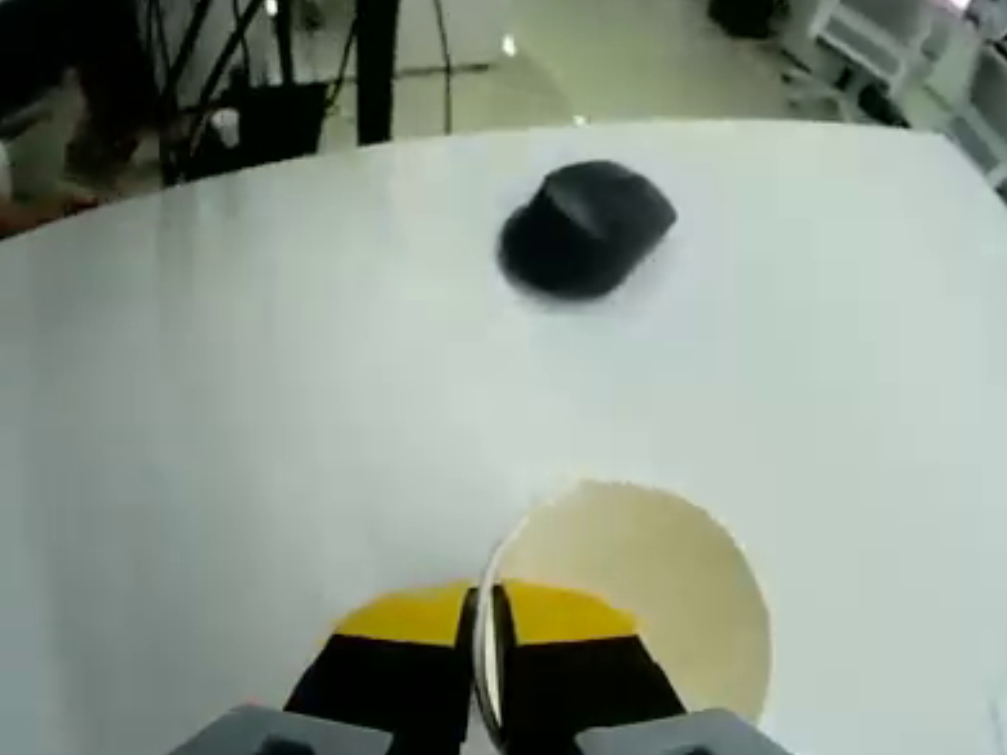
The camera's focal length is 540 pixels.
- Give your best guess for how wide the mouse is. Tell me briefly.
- Just about 0.056m.
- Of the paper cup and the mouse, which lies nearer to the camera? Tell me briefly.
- The paper cup is nearer the lens.
